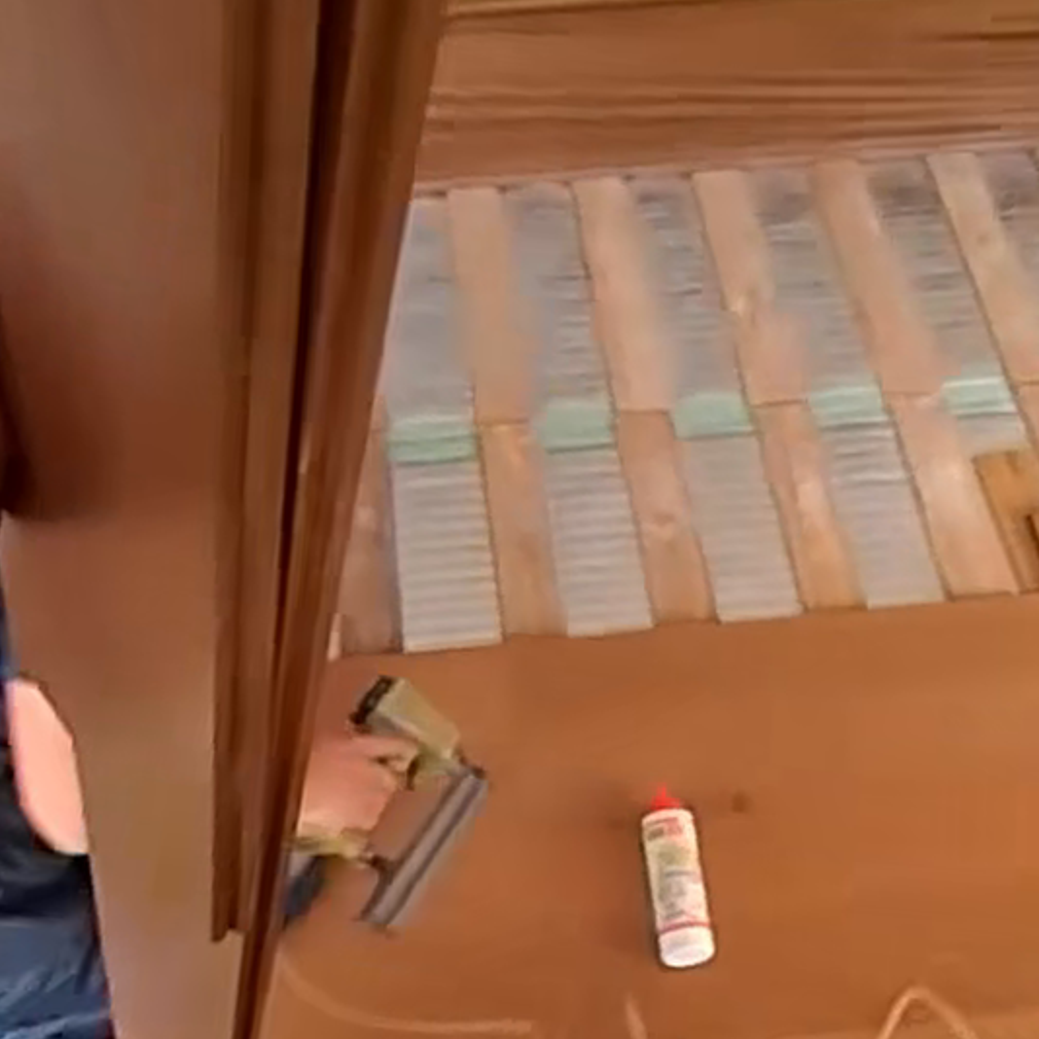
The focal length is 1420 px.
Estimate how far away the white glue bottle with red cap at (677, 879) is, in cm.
158.7
